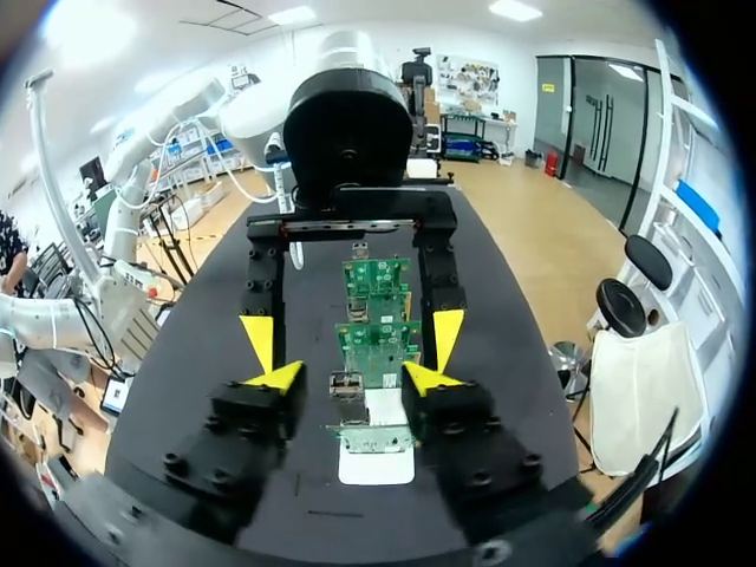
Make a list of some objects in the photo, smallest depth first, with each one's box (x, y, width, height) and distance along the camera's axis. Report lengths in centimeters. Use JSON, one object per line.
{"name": "green circuit board", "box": [337, 321, 84, 68], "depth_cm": 20.3}
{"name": "green circuit board", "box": [344, 259, 66, 39], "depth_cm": 24.9}
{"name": "green circuit board", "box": [347, 284, 64, 40], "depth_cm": 27.9}
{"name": "white pegboard", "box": [437, 54, 63, 55], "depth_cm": 276.4}
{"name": "cardboard box", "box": [425, 103, 16, 21], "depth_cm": 276.6}
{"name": "red fire extinguisher", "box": [545, 151, 14, 26], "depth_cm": 284.6}

